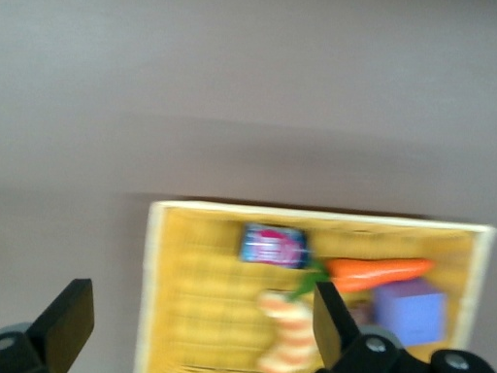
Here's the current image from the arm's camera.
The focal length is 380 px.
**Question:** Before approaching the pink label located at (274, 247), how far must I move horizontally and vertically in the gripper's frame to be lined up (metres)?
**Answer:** right: 0.061 m, down: 0.079 m

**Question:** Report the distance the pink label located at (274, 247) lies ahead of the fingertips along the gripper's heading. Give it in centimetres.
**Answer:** about 26.0 cm

